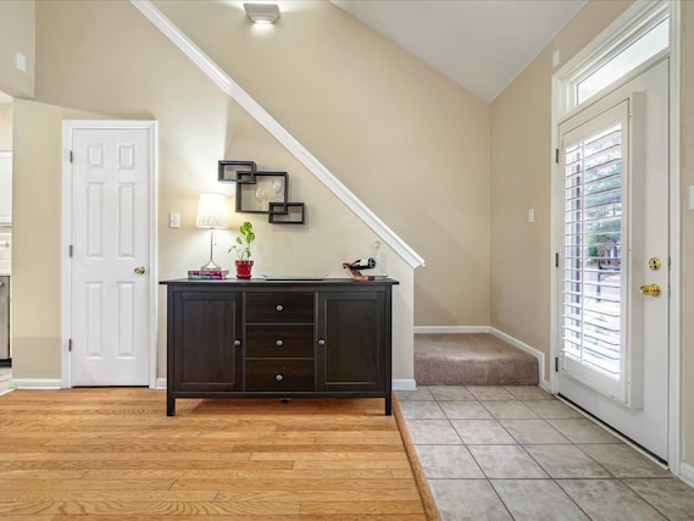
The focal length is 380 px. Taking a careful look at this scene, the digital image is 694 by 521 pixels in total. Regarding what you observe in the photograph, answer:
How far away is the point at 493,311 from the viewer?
13.2 feet

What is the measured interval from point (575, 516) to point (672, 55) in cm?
214

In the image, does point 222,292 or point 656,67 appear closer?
point 656,67

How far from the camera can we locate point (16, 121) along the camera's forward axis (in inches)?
122

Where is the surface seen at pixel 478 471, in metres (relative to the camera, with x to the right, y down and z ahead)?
(0.65, 1.04, 1.88)

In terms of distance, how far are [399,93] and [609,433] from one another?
11.5ft

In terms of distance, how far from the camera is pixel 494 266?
4.01 m

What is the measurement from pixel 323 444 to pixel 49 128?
10.6 feet

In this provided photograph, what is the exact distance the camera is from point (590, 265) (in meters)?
2.42

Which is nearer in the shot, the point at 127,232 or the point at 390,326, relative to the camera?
the point at 390,326

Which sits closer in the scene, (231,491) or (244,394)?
(231,491)

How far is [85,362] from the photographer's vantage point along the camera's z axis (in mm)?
3111

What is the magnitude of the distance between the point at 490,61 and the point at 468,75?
0.36m

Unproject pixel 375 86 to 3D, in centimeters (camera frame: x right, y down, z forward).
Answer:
(30, -186, 407)

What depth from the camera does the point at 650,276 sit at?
199 cm

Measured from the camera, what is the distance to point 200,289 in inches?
101

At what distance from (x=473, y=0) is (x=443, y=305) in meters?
2.76

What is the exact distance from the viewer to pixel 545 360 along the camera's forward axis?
117 inches

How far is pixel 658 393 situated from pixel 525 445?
0.72 m

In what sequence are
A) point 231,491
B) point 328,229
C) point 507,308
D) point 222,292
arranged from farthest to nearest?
point 507,308 → point 328,229 → point 222,292 → point 231,491

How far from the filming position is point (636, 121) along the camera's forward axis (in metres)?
2.02

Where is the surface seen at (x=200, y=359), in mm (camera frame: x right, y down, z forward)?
(-981, 662, 2569)

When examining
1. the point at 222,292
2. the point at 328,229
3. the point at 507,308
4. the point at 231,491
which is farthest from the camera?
the point at 507,308
